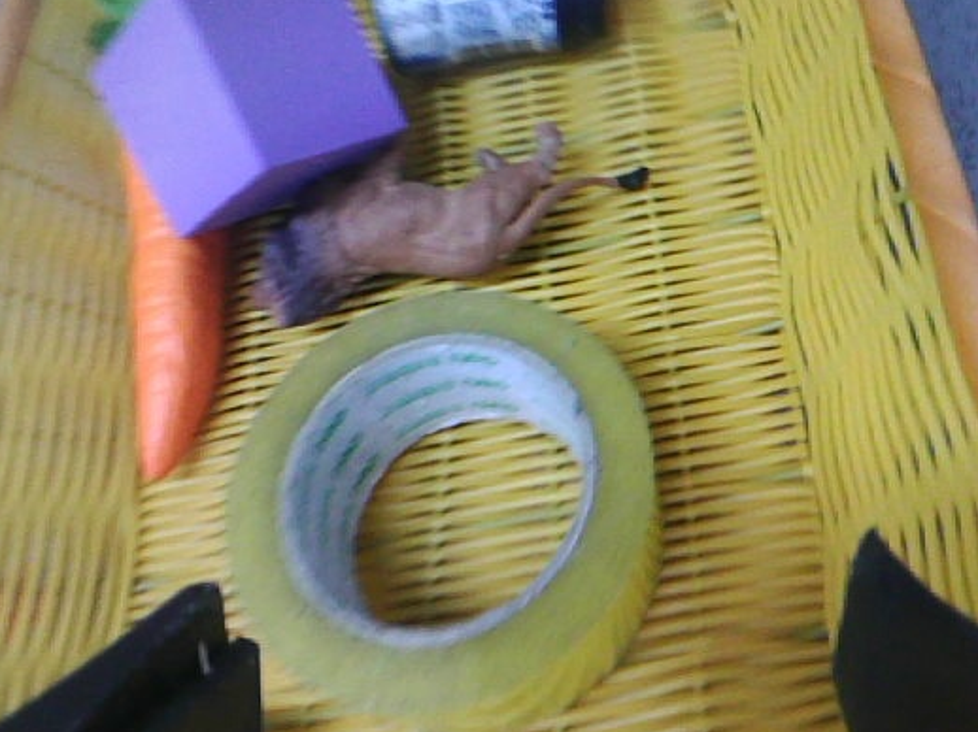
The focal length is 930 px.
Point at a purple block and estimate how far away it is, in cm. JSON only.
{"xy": [244, 85], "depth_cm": 26.7}
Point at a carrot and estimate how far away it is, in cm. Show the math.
Position in the image: (176, 270)
Edges: (133, 315), (221, 310)
Apparent size = sqrt((221 - 133)^2 + (315 - 310)^2) = 88 px
Actual size ≈ 2.8 cm
Depth = focal length * actual size / apparent size = 930 * 2.8 / 88 = 29.6 cm
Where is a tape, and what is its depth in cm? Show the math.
Position in the image: (437, 363)
Edges: (443, 295), (443, 729)
Apparent size = 729 - 295 = 434 px
Actual size ≈ 11.5 cm
Depth = focal length * actual size / apparent size = 930 * 11.5 / 434 = 24.6 cm
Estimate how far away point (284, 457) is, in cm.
25.0
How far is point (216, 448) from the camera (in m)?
0.309
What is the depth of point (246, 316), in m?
0.328
